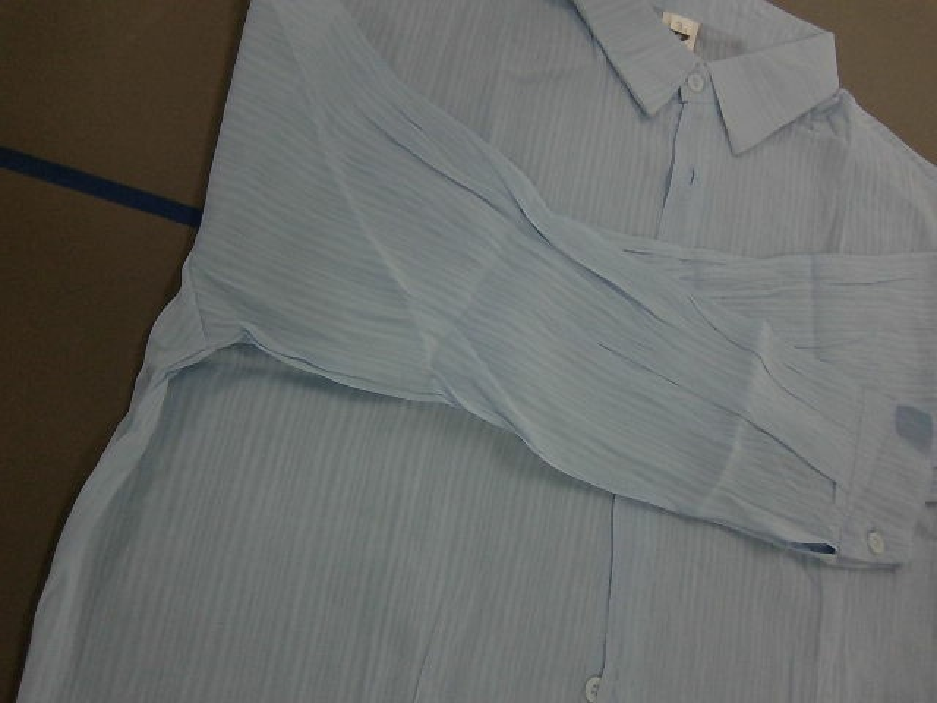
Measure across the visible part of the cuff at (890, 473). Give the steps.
Actual size: about 10.4 cm
Endpoints: (873, 565), (904, 404)
Size in pixels = sqrt((904 - 873)^2 + (565 - 404)^2) = 164 px
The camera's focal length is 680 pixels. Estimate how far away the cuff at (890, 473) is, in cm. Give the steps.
Distance from the camera = focal length * actual size / size in pixels = 680 * 10.4 / 164 = 43.1 cm
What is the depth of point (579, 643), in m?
0.35
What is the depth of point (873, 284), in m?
0.45
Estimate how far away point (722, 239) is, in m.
0.42
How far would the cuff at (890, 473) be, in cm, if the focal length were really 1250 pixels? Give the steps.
Distance from the camera = focal length * actual size / size in pixels = 1250 * 10.4 / 164 = 79.3 cm
